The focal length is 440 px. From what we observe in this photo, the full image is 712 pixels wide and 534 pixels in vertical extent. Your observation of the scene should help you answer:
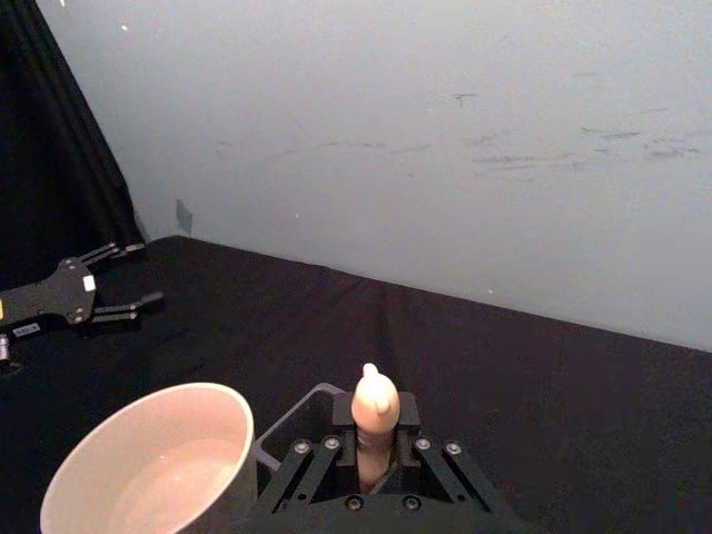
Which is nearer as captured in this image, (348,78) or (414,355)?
(414,355)

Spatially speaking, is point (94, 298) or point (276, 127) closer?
point (94, 298)

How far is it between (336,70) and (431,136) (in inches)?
5.09

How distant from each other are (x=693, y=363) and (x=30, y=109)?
1.119m

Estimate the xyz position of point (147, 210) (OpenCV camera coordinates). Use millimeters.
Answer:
(-445, -122, 942)

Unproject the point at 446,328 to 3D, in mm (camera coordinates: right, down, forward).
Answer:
(95, 63, 450)

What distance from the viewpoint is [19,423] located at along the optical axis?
44.0cm

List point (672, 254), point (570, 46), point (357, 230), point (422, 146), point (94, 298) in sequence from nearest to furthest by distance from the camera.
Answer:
1. point (570, 46)
2. point (672, 254)
3. point (94, 298)
4. point (422, 146)
5. point (357, 230)

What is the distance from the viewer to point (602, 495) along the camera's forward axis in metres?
0.275

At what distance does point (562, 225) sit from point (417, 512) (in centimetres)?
35.8

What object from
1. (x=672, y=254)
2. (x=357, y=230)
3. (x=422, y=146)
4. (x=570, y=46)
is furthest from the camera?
(x=357, y=230)

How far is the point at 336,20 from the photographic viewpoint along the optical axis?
440mm

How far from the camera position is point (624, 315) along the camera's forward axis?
0.396 metres

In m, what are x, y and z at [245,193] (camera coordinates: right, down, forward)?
(-0.168, -0.116, 0.680)

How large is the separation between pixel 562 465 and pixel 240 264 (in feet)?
1.758

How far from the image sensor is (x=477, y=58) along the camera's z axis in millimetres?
372

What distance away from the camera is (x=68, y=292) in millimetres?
385

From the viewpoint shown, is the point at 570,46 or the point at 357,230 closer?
the point at 570,46

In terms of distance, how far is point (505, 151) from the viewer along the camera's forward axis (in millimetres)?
395

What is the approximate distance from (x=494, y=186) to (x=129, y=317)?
352 millimetres

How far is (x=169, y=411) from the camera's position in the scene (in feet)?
1.102

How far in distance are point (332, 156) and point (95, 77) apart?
0.576 m

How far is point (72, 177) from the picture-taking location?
2.968ft
